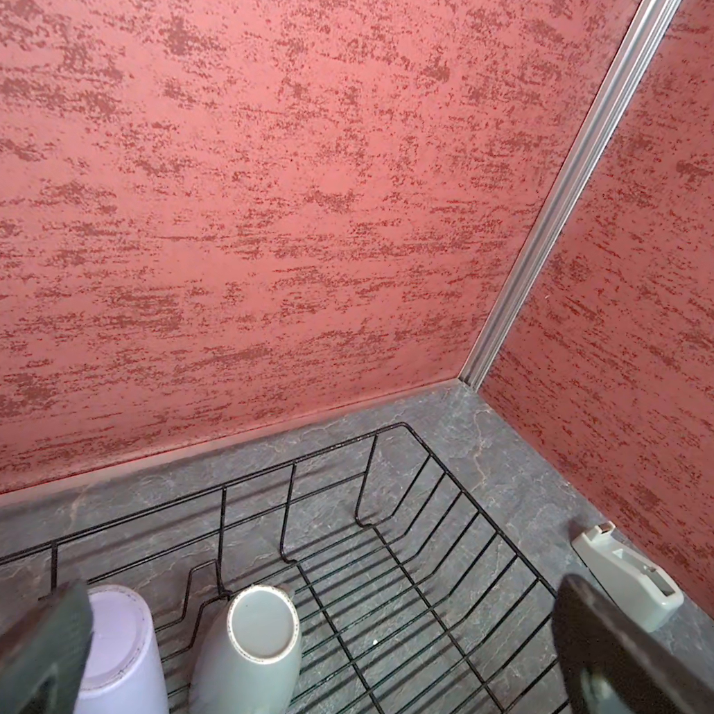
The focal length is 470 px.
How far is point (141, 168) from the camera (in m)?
0.397
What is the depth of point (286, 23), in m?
0.394
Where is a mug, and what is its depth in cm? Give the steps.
Location: (249, 661)
Edges: (197, 656), (295, 684)
Size in the image = √((295 - 197)² + (684 - 656)²) = 102 px
Real size ≈ 7.4 cm
Distance from the camera = focal length · real size / size in the image = 470 · 7.4 / 102 = 34.1 cm
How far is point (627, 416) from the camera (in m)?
0.737
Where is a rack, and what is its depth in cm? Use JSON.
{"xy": [355, 525], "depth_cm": 58.3}
